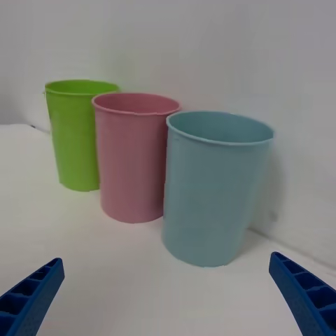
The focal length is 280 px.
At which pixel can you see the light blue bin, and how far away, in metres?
[214, 187], 0.386 metres

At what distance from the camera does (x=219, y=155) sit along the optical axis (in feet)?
1.180

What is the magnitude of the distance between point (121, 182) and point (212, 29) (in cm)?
31.0

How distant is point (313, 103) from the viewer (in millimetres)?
426

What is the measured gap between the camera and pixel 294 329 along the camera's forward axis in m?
0.354

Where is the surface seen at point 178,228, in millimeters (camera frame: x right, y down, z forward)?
(18, 99, 444)

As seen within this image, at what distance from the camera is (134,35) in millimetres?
589

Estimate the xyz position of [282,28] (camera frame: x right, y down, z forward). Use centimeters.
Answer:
(17.2, -20.8, 42.2)

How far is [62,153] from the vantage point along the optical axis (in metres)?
0.609

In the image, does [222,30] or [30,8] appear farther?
[30,8]

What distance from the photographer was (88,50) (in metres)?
0.685

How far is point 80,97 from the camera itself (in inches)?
21.29

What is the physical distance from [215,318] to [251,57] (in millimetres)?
405

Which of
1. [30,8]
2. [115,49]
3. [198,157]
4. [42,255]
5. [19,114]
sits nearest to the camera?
[198,157]

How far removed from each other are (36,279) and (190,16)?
51.0 centimetres

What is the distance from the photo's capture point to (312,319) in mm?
92

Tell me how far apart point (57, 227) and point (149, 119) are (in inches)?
10.38

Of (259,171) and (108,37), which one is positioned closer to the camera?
(259,171)
